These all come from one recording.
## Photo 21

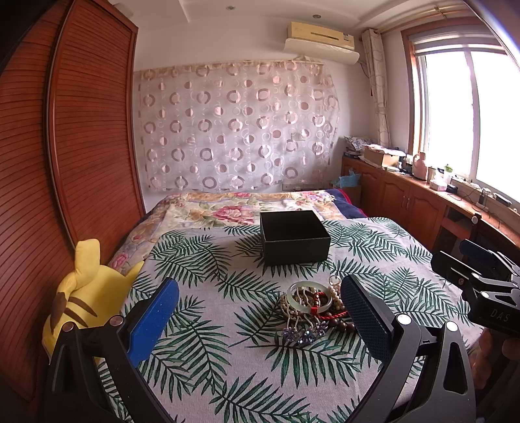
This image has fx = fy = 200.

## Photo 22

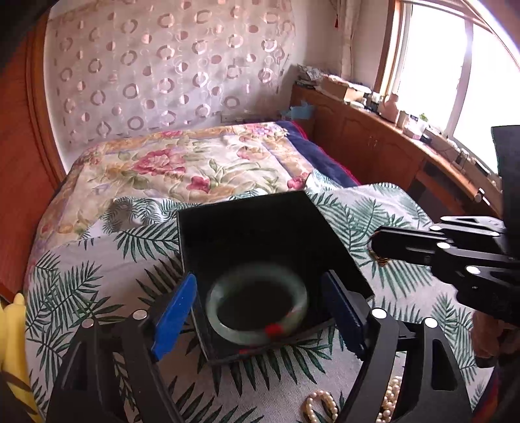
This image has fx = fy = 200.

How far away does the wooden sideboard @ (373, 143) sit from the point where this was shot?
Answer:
1.17 m or so.
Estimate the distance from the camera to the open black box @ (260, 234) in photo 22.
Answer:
I'd estimate 0.20 m.
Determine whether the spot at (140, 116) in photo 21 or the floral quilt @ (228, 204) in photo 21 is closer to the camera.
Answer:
The floral quilt @ (228, 204) in photo 21, I think.
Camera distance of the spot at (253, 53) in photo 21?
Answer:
I'd say 1.61 m.
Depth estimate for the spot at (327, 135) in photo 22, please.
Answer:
Its depth is about 1.56 m.
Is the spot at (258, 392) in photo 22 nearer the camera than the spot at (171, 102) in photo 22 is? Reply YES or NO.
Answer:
YES
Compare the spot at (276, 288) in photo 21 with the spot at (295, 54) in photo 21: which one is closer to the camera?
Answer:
The spot at (276, 288) in photo 21.
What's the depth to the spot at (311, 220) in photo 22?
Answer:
The depth is 0.19 m.
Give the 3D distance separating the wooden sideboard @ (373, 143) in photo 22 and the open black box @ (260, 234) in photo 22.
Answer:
About 1.38 m apart.
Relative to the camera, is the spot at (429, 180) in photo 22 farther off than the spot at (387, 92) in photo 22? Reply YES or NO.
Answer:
NO
